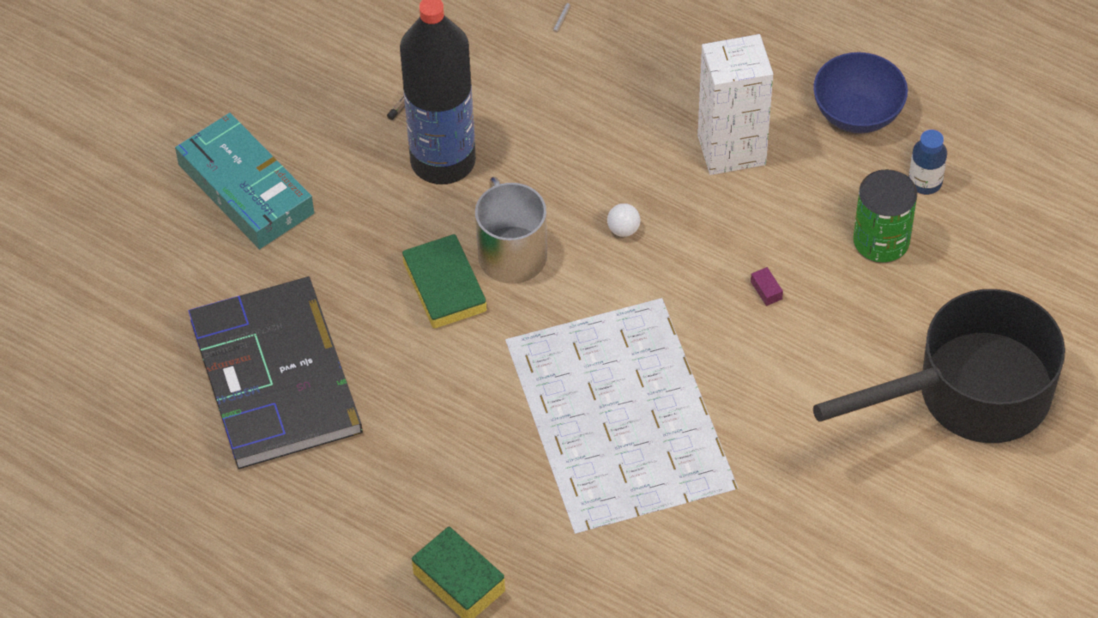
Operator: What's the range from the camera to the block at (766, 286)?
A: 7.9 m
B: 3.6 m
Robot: B
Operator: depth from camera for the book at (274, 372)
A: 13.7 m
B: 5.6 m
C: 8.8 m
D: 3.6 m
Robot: D
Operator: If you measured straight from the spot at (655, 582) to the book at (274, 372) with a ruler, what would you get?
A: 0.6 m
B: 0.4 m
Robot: A
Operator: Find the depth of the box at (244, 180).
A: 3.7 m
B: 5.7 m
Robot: A
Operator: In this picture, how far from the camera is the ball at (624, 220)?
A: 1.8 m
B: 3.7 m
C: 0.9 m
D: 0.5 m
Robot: B
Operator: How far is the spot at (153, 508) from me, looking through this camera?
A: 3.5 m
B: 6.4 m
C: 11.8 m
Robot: A
